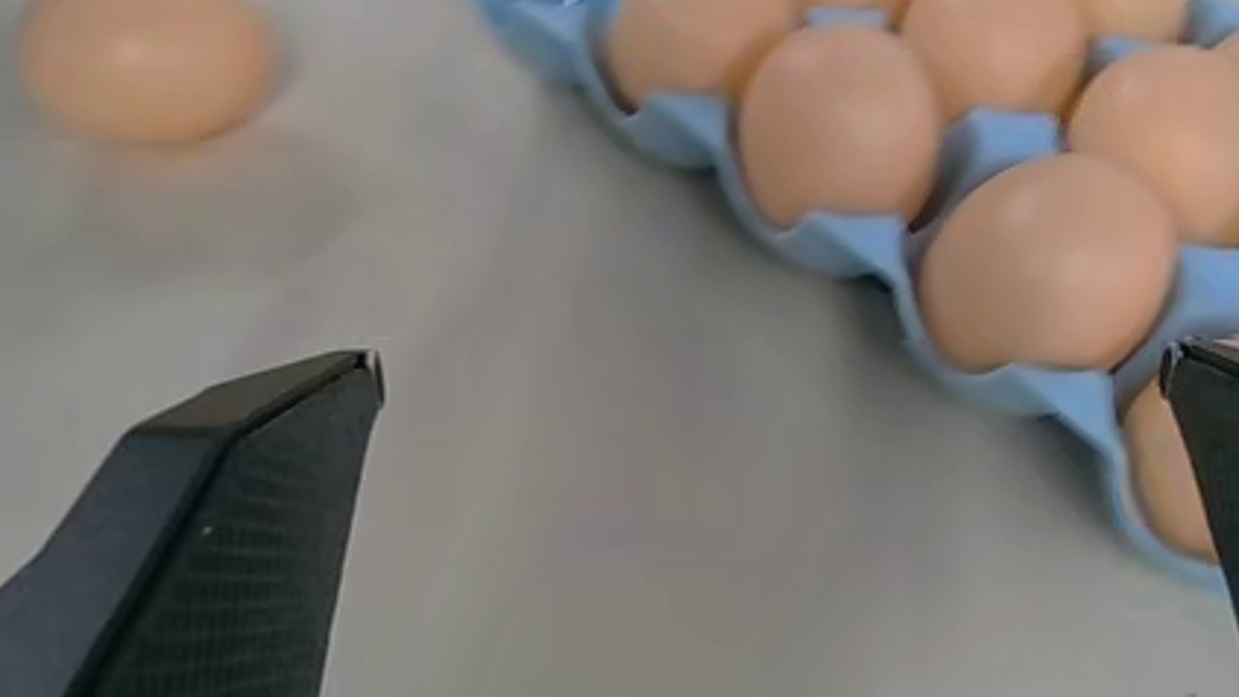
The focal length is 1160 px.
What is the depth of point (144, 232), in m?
0.248
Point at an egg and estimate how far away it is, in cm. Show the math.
Pixel: (1047, 270)
Edges: (920, 265), (1175, 259)
Apparent size = √((1175 − 920)² + (265 − 259)²) = 255 px
Actual size ≈ 4.6 cm
Distance = focal length × actual size / apparent size = 1160 × 4.6 / 255 = 20.9 cm
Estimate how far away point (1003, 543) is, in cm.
21.1
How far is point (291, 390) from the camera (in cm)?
8.5
